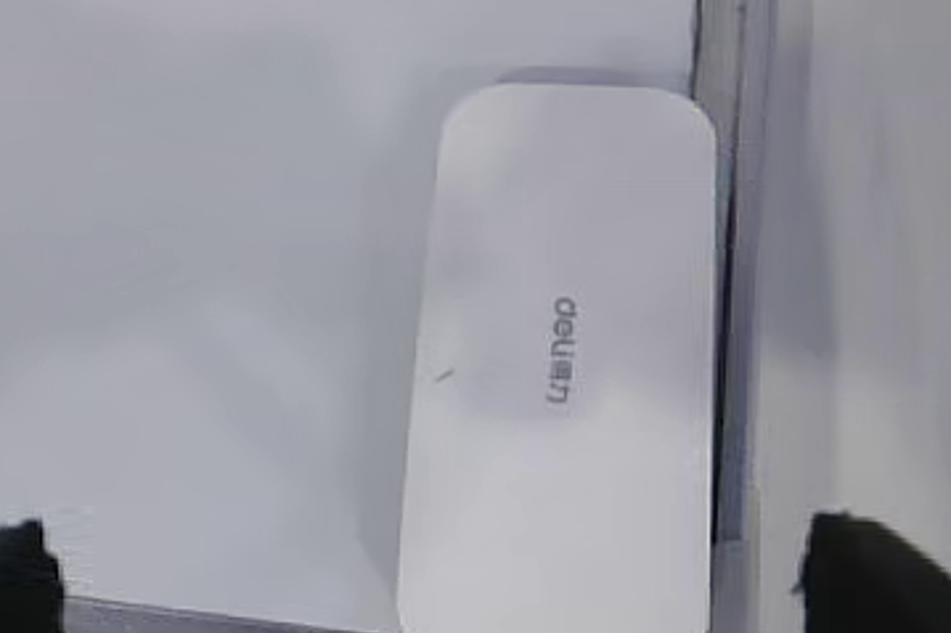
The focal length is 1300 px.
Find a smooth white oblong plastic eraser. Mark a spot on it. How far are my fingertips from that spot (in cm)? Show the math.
Where the fingertips would meet: pixel (425, 600), depth ≈ 12.1 cm
Smooth white oblong plastic eraser: pixel (557, 496), depth ≈ 26.3 cm
Forward = object depth − fingertip depth = 26.3 − 12.1 = 14.2 cm
Right of the fingertips ≈ 2.5 cm
Down from the fingertips ≈ 0.9 cm
Straight-line distance = √(forward² + right² + down²) = √(14.2² + 2.5² + 0.9²) = 14.4 cm
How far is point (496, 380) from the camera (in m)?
0.275
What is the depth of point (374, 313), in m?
0.308
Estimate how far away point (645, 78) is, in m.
0.318
